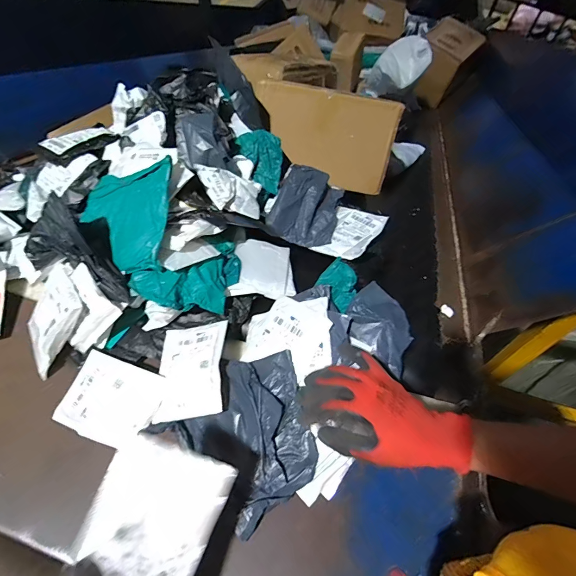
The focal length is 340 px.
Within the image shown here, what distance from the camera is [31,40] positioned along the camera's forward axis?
1.301 meters

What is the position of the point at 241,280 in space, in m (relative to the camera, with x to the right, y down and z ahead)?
(-0.081, -0.013, 0.601)

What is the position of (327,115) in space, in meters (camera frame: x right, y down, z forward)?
(0.096, -0.419, 0.835)

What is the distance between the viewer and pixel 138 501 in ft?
1.060

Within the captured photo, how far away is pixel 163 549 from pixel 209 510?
5.1 cm

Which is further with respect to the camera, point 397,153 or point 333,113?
point 397,153

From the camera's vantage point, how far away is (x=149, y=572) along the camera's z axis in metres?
0.315

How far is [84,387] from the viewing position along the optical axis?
1.665ft

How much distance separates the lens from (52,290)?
553mm

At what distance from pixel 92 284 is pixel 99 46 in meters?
1.628

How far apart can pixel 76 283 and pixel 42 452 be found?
245 millimetres

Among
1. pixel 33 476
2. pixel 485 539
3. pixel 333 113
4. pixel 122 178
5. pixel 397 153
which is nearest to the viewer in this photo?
pixel 485 539

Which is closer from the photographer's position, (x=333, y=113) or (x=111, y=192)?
(x=111, y=192)

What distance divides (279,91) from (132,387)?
713 millimetres

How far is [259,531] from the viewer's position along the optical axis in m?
0.407

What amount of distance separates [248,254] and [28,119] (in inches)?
42.38

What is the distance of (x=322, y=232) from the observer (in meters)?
0.729

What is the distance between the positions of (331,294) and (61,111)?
1287 millimetres

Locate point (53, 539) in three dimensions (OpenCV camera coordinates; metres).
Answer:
(-0.285, 0.306, 0.418)

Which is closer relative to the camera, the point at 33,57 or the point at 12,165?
the point at 12,165

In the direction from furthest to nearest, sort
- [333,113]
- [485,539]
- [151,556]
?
[333,113], [485,539], [151,556]

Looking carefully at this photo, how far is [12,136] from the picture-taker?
1.112m

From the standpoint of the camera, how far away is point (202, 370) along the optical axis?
0.496 metres
